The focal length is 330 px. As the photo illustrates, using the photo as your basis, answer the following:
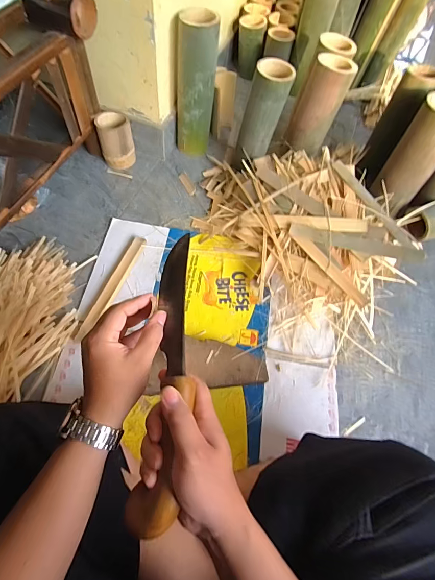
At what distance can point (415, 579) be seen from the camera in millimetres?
371

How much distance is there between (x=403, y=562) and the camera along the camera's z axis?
14.86 inches

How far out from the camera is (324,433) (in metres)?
0.635

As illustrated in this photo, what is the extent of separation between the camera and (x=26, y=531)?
29.8 cm

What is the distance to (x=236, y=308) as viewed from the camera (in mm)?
735

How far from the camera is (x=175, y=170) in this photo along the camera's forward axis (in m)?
0.914

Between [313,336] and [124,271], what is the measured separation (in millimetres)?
430

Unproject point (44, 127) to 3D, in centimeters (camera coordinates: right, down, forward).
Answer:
(-51.2, -48.0, 93.1)

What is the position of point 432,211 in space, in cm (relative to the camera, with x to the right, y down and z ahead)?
(50.7, -18.9, 81.8)

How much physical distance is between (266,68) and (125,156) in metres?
0.404

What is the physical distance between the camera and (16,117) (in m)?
0.611

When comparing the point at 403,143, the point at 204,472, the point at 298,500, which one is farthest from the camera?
the point at 403,143

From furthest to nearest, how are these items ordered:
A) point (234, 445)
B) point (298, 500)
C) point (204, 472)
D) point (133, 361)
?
point (234, 445) → point (298, 500) → point (133, 361) → point (204, 472)

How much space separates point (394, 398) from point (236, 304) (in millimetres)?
358

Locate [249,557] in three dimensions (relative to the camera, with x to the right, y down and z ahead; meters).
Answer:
(0.026, 0.225, 0.297)

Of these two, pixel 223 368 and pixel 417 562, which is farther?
pixel 223 368

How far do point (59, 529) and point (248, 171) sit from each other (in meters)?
0.745

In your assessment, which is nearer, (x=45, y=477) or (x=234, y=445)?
(x=45, y=477)

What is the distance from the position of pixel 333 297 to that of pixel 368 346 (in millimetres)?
122

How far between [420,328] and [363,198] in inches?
12.39

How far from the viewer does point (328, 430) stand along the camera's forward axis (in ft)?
2.093

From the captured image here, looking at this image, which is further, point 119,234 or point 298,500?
point 119,234

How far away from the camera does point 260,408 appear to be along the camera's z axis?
25.43 inches
